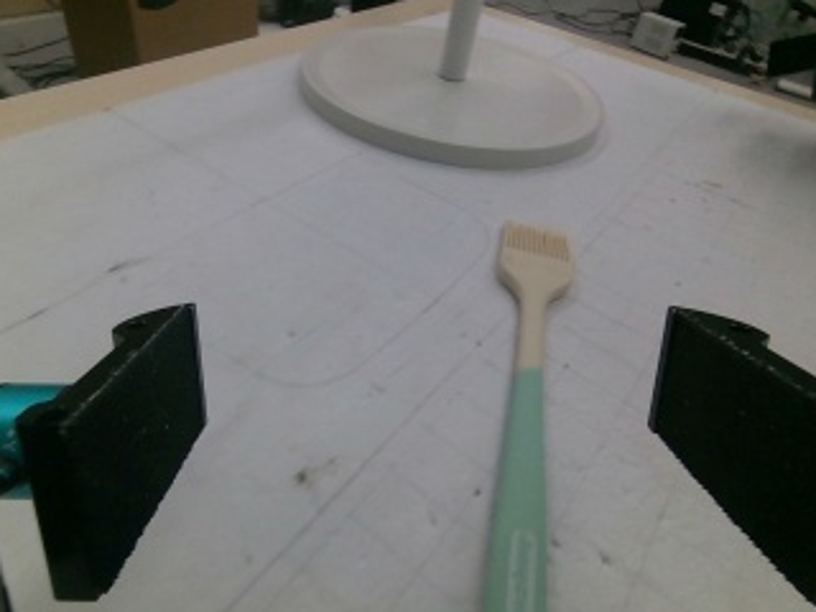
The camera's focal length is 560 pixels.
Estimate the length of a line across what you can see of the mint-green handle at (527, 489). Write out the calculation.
Real span ≈ 1.4 cm
Endpoints: (498, 489), (544, 489)
Span in pixels = 544 - 498 = 46 px
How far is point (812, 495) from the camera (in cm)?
6.7
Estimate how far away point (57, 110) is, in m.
0.316
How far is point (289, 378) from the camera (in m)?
0.190
